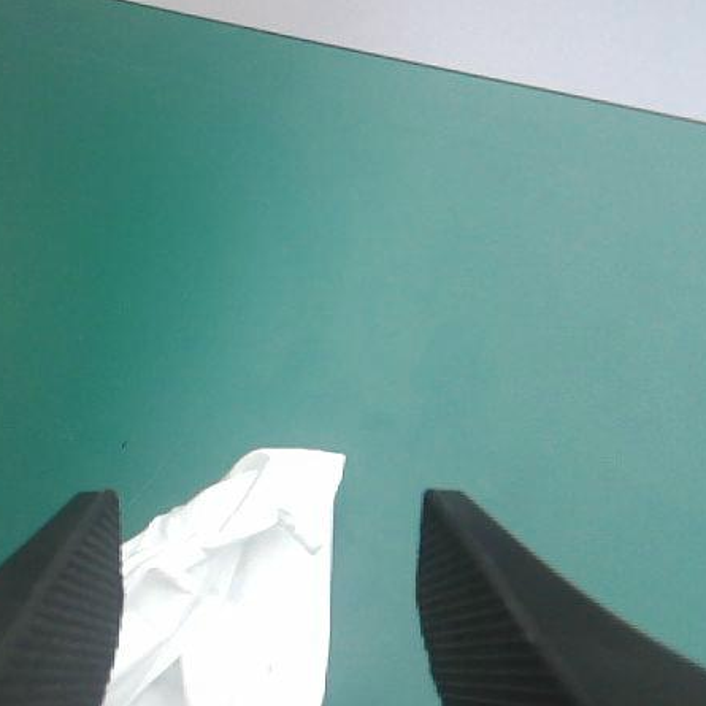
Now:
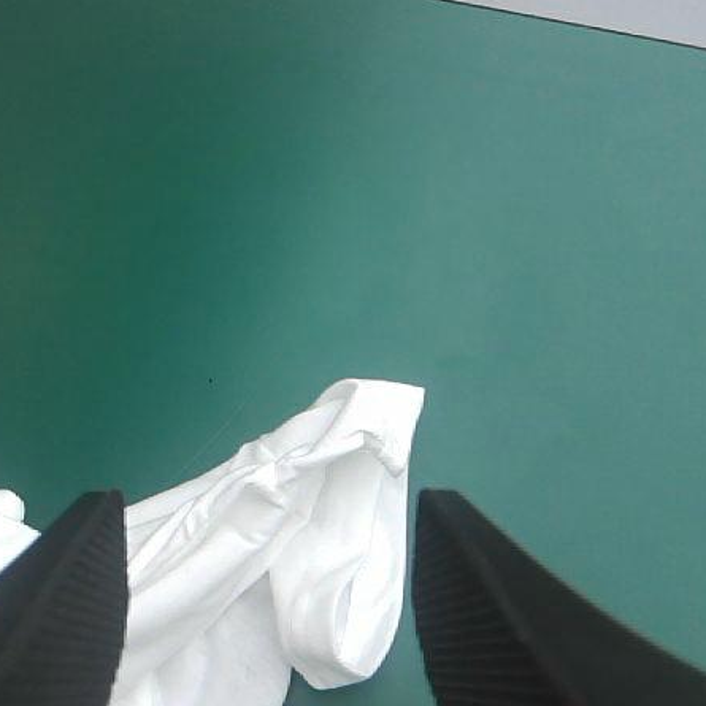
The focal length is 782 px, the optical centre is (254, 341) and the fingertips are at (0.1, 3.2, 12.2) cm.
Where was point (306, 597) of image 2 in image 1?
[219, 688]
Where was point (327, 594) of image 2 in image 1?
[241, 685]
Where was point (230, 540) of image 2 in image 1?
[138, 627]
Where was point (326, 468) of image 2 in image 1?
[242, 543]
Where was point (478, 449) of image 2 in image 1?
[402, 518]
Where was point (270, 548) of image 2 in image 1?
[181, 633]
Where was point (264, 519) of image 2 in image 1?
[172, 605]
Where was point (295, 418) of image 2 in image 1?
[208, 490]
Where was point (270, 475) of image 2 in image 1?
[179, 556]
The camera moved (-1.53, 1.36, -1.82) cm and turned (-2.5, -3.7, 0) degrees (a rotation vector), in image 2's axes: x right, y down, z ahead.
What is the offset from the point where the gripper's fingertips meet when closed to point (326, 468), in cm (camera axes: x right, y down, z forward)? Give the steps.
Match in image 1: (242, 543)
Lens distortion: small
With the camera's turn undone = (242, 543) rotated by (2.5, 3.7, 0) degrees = (292, 507)
Disparity in y = 507 - 468 = 39 px
Pixels from centre = 507 - 341 = 166 px
Depth = (focal length · move down - pixels from centre · move ahead) / disparity = (782 · 1.36 - 166 · (-1.82)) / 39 = (1063.52 - (-302.12)) / 39 = 1365.64 / 39 = 35.0 cm
Right of the camera = (x - centre x) · depth / focal length = (326 - 254) · 35.0 / 782 = 3.2 cm
Down from the camera = (y - centre y) · depth / focal length = (468 - 341) · 35.0 / 782 = 5.7 cm
From the fingertips = (right, down, depth) - fingertips = (3.2, 5.7, 35.0) - (0.1, 3.2, 12.2) = (3.1, 2.5, 22.8) cm
Between the fingers? no
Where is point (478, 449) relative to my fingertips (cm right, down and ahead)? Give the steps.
Match in image 1: (402, 518)
Lens distortion: small
With the camera's turn undone = (402, 518) rotated by (2.5, 3.7, 0) degrees = (453, 485)
Disparity in y = 485 - 449 = 36 px
Pixels from centre = 485 - 341 = 144 px
Depth = (focal length · move down - pixels from centre · move ahead) / disparity = (782 · 1.36 - 144 · (-1.82)) / 36 = (1063.52 - (-262.08)) / 36 = 1325.6 / 36 = 36.8 cm
Right of the camera = (x - centre x) · depth / focal length = (478 - 254) · 36.8 / 782 = 10.5 cm
Down from the camera = (y - centre y) · depth / focal length = (449 - 341) · 36.8 / 782 = 5.1 cm
From the fingertips = (right, down, depth) - fingertips = (10.5, 5.1, 36.8) - (0.1, 3.2, 12.2) = (10.4, 1.9, 24.6) cm
Between the fingers? no
